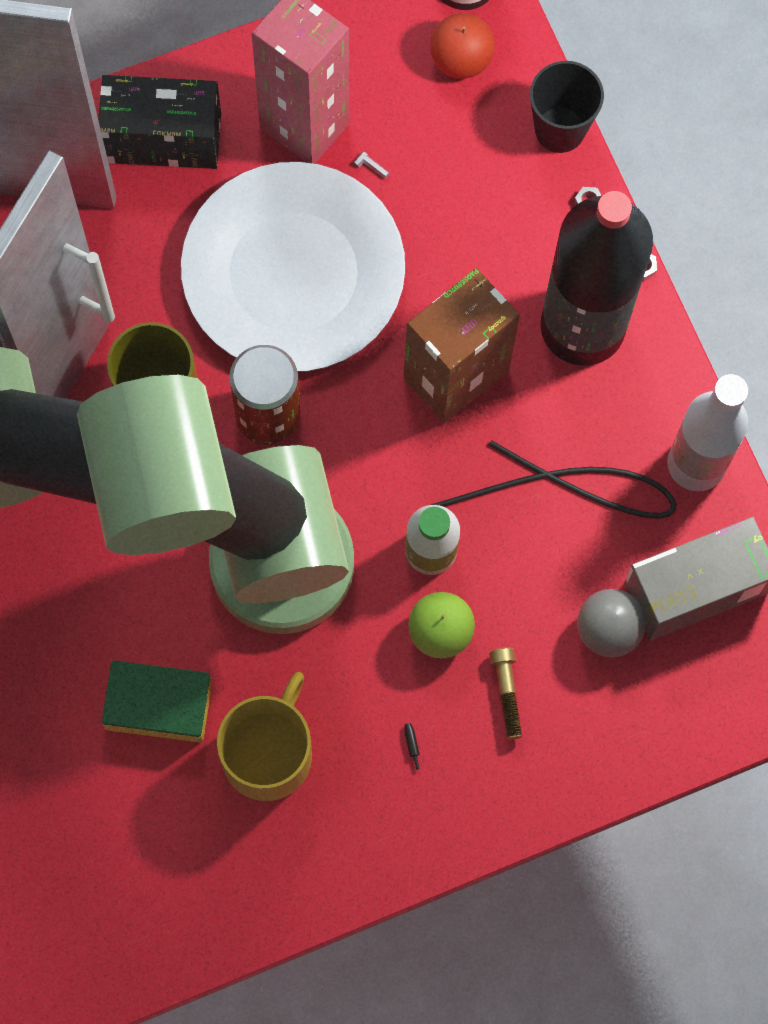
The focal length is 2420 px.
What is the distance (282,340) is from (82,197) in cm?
25.5

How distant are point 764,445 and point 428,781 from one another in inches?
37.59

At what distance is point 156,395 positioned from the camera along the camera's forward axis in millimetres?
1964

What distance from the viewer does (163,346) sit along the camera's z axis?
2.434 meters

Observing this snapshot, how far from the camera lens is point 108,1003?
2.292m

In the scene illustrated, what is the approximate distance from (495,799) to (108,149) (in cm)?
77.2

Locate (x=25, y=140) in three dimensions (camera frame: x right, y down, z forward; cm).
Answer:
(-35.0, -36.3, 236.7)

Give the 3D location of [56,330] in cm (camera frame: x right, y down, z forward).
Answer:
(-31.1, -17.3, 230.4)

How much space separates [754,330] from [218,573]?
41.95 inches

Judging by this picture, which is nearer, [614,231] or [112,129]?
[614,231]

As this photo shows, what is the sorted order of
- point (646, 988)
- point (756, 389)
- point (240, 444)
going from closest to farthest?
point (240, 444) → point (646, 988) → point (756, 389)

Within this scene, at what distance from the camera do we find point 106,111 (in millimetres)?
2454

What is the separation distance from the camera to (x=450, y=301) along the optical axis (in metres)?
2.311

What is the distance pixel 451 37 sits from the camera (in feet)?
8.206

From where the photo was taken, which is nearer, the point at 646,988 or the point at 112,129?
the point at 112,129

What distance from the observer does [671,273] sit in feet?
10.447

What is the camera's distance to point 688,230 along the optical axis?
320.1cm

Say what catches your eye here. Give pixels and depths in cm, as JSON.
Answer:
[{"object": "ball", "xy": [611, 623], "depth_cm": 233.0}]
